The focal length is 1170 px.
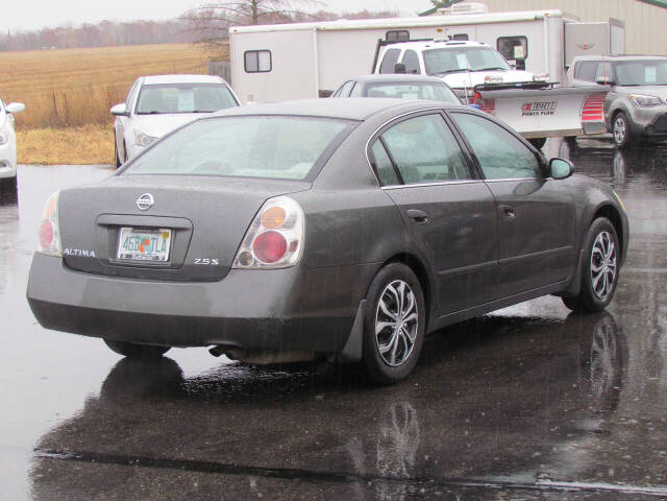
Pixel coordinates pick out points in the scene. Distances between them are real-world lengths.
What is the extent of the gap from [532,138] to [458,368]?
15.7 m

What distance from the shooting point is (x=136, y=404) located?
5.72 meters

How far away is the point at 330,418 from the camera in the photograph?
17.7ft

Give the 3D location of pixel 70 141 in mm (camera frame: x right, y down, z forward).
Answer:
(-6426, -2659, 28688)

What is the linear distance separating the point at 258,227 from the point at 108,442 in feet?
3.88

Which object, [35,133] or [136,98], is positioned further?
[35,133]

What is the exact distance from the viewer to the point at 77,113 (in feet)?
119

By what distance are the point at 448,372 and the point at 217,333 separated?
1476 mm

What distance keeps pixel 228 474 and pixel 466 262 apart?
234cm

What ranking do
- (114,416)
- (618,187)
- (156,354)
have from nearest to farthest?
(114,416), (156,354), (618,187)

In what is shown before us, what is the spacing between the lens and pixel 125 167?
6453 mm

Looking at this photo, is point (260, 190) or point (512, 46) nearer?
point (260, 190)

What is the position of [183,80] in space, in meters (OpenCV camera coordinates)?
(-2.36, -2.68, 18.56)

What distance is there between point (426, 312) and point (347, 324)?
0.76 m

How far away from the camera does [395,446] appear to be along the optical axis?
16.2ft

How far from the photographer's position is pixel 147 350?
6715 millimetres

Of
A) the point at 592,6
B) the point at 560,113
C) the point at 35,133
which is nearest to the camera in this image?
the point at 560,113

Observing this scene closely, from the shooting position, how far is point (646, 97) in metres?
22.5

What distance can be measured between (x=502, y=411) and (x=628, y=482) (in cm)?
108

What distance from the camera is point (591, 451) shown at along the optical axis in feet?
15.8

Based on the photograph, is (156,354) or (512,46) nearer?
(156,354)

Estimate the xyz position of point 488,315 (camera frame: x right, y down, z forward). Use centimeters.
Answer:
(104, 44, 791)

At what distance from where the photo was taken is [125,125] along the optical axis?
18.0 metres
